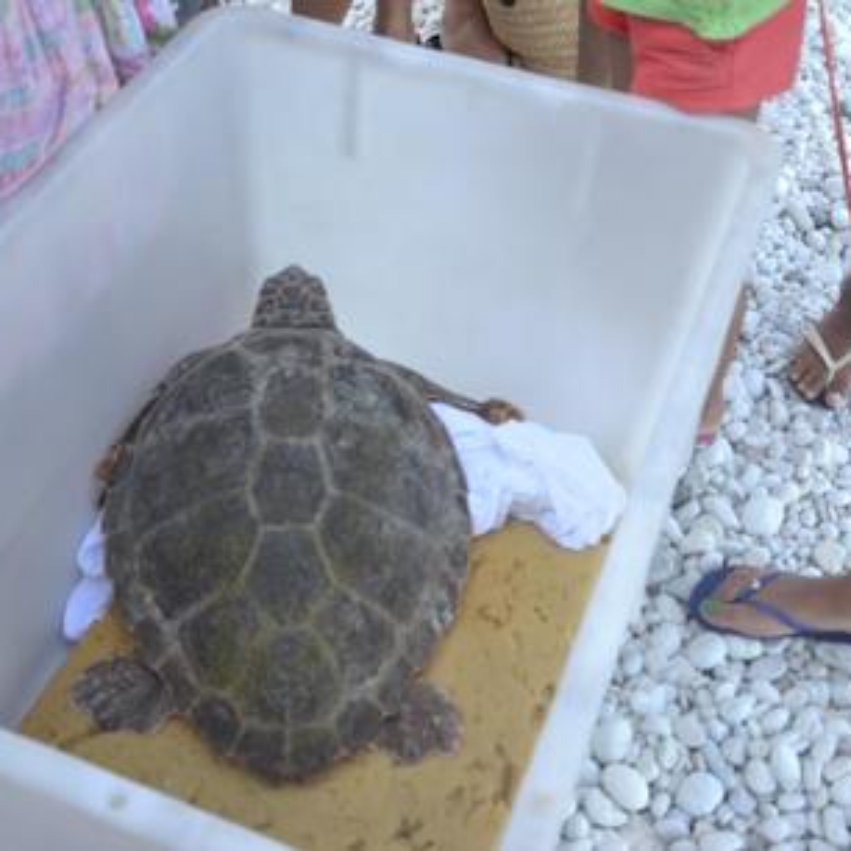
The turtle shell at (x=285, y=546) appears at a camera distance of 1.78 m.
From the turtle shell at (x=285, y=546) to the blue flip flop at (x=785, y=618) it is 0.64 m.
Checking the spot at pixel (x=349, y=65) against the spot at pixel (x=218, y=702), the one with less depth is the spot at pixel (x=218, y=702).
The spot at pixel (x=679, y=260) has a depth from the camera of 1.96 m.
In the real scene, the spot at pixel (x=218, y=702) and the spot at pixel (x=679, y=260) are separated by 0.72 m, point to point.
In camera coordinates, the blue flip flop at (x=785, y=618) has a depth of 2.04 m.
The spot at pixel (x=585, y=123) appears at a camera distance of 1.95 m.
